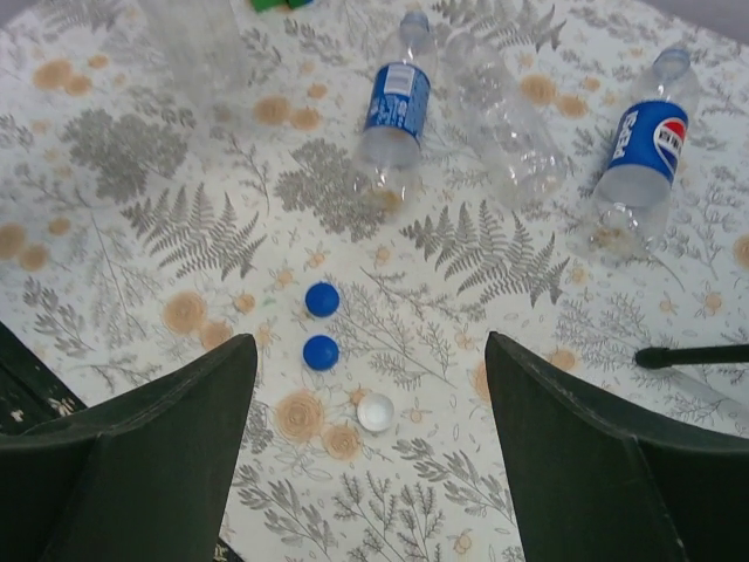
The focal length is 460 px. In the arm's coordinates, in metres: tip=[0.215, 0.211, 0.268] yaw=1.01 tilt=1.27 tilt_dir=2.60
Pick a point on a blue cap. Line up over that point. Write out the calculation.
Blue cap: at (321, 354)
Where the gripper would land: (395, 426)
Gap right in the image ~ -0.061 m
Gap up in the image ~ 0.058 m
Image right, in the arm's axes = (cos(yaw), sin(yaw)) = (cos(1.01), sin(1.01)) = (0.532, 0.847)
Image up, in the arm's axes = (-sin(yaw), cos(yaw)) = (-0.847, 0.532)
Move = gap right * image right + gap up * image up = -0.061 * (0.532, 0.847) + 0.058 * (-0.847, 0.532) = (-0.082, -0.021) m
New position = tip + move = (0.215, 0.211) + (-0.082, -0.021) = (0.133, 0.190) m
Distance to move = sqrt((-0.082)**2 + (-0.021)**2) = 0.085 m
Lined up before moving (within 0.02 m)? 0.085 >= 0.02, so no
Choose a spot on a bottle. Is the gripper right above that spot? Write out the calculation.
Bottle: at (383, 175)
Where the gripper would land: (395, 426)
Gap right in the image ~ -0.007 m
Gap up in the image ~ 0.241 m
Image right, in the arm's axes = (cos(yaw), sin(yaw)) = (cos(1.01), sin(1.01)) = (0.532, 0.847)
Image up, in the arm's axes = (-sin(yaw), cos(yaw)) = (-0.847, 0.532)
Move = gap right * image right + gap up * image up = -0.007 * (0.532, 0.847) + 0.241 * (-0.847, 0.532) = (-0.208, 0.122) m
New position = tip + move = (0.215, 0.211) + (-0.208, 0.122) = (0.007, 0.333) m
Distance to move = sqrt((-0.208)**2 + 0.122**2) = 0.241 m
Lined up (within 0.02 m)? 0.241 >= 0.02, so no
